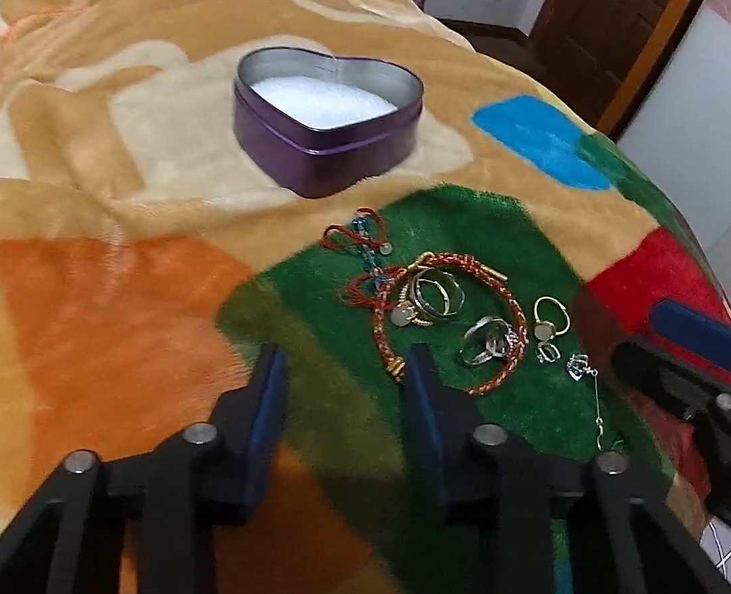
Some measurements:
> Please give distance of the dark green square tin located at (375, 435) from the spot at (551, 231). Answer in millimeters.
This photo doesn't show any dark green square tin.
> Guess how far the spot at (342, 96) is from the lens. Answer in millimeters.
Depth: 202 mm.
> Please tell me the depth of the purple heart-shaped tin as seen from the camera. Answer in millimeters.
About 187 mm.
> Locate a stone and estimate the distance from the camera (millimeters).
(543, 333), 159 mm
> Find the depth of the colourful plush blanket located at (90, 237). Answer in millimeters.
Roughly 132 mm.
